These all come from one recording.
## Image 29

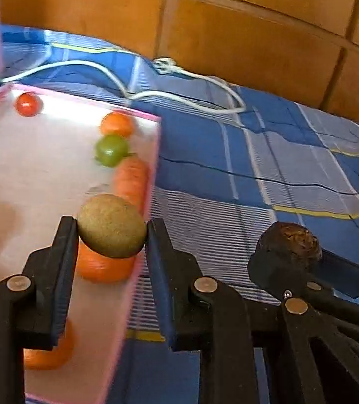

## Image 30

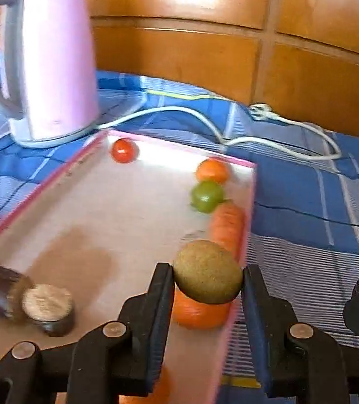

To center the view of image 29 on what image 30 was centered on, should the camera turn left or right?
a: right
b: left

b

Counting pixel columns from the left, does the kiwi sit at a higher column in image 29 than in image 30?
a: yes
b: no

b

